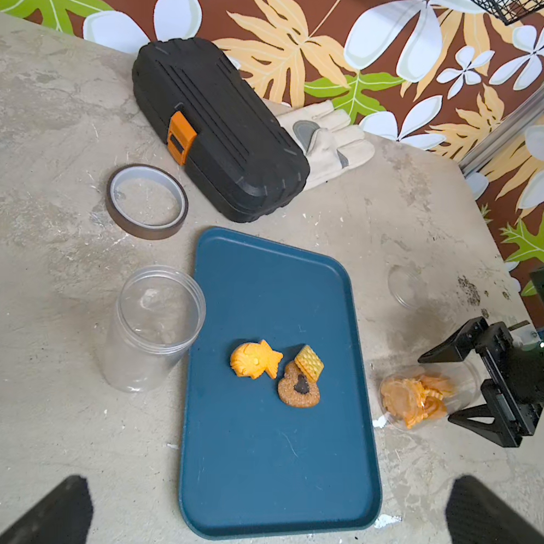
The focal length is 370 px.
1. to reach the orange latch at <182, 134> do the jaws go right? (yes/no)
no
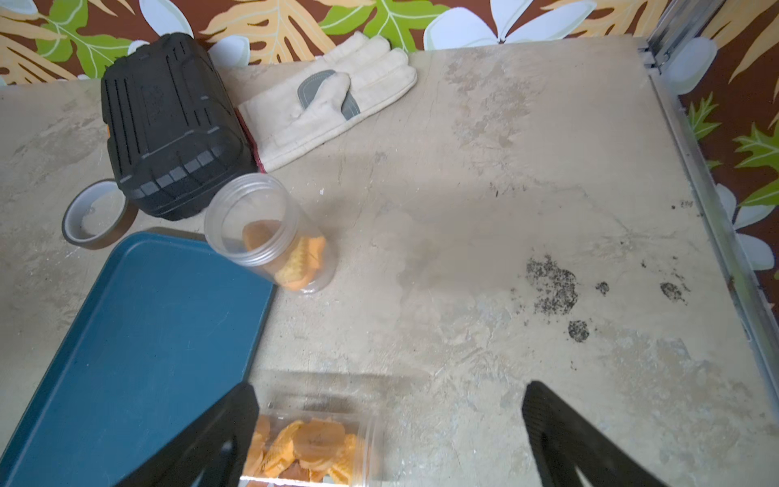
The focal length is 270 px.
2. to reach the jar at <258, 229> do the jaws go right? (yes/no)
no
